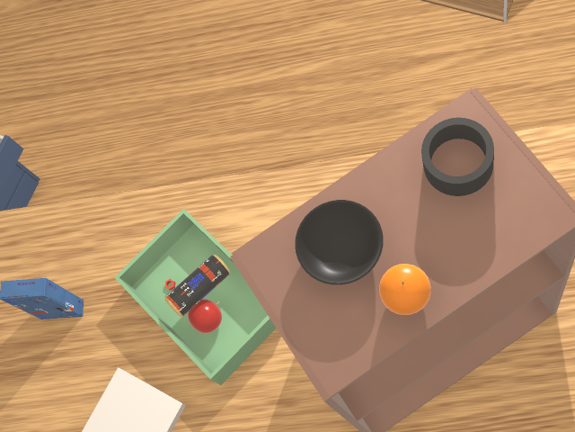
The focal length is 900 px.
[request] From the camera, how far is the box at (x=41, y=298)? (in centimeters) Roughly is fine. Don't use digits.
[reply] one hundred seventy-five centimetres
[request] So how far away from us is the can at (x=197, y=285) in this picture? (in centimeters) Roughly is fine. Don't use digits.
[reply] one hundred seventy-six centimetres
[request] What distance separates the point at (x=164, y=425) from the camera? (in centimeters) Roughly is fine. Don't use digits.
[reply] one hundred seventy-six centimetres
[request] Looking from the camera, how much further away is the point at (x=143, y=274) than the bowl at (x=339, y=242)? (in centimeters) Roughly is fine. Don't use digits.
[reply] sixty-five centimetres
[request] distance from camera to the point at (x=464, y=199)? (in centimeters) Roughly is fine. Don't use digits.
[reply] one hundred twenty-three centimetres
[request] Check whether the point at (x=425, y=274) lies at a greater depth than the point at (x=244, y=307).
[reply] no
